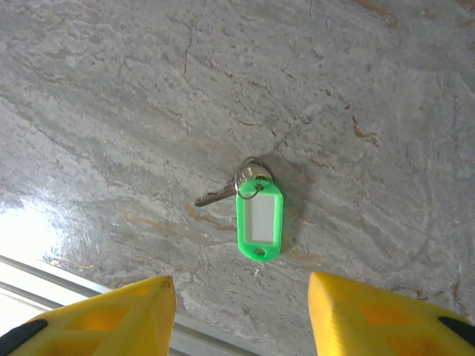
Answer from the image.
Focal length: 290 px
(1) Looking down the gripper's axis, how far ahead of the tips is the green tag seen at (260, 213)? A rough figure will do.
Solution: Something like 5cm.
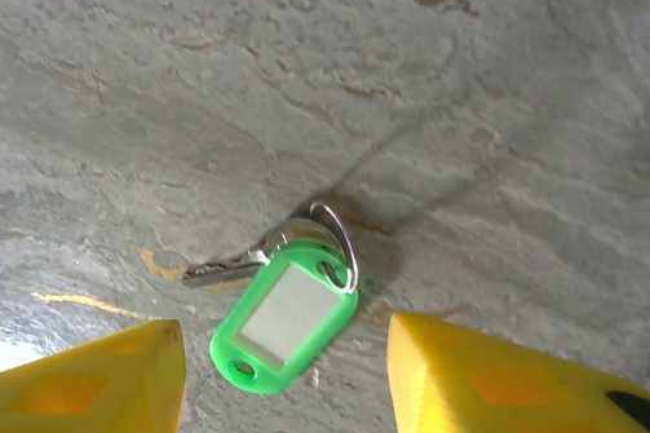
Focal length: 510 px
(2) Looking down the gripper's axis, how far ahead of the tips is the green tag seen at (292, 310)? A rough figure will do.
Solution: Something like 2cm.
